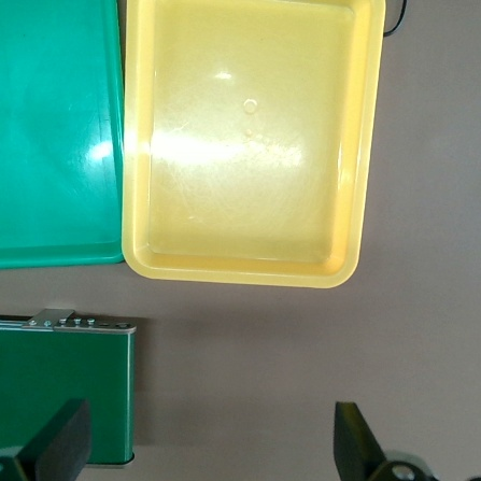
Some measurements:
> Is the yellow tray at <252, 92> beyond where the jaws end up after a 60 cm advance along their pointing direction? (yes/no)
No.
> Before grasping the yellow tray at <252, 92>, should you move the gripper right? (yes/no)
Yes.
> I'm trying to aim at the green tray at <10, 96> — tell me the sideways and up/down shift. Measure in cm. A rough figure will do. Reply in plain English.
The offset is 24 cm left and 20 cm up.
> What's the range from the camera to the green tray at <10, 96>? Measure in cm. A rough figure will do. Reply in plain English.
Maybe 45 cm.
> Gripper vs the yellow tray at <252, 92> in the camera picture: move up or move down to point straight at it? Reply in plain English.
Head up to aim at the yellow tray at <252, 92>.
